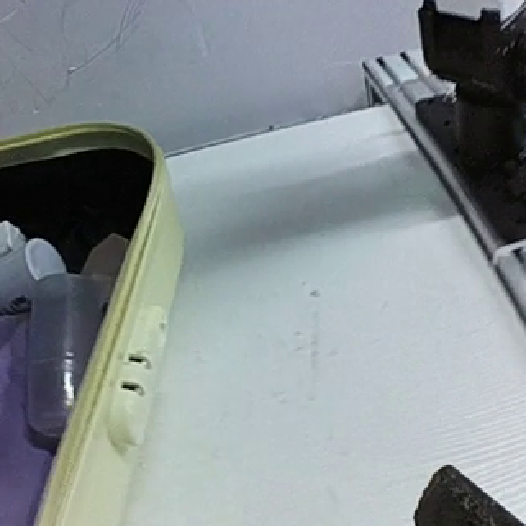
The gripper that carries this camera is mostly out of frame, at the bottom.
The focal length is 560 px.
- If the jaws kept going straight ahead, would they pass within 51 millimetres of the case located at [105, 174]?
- No.
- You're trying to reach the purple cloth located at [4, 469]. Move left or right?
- Left.
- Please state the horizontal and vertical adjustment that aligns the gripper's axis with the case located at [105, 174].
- Left 74 millimetres; down 66 millimetres.
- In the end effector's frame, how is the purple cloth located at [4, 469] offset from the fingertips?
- Left 120 millimetres; down 181 millimetres; forward 148 millimetres.
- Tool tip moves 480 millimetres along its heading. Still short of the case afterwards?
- No.
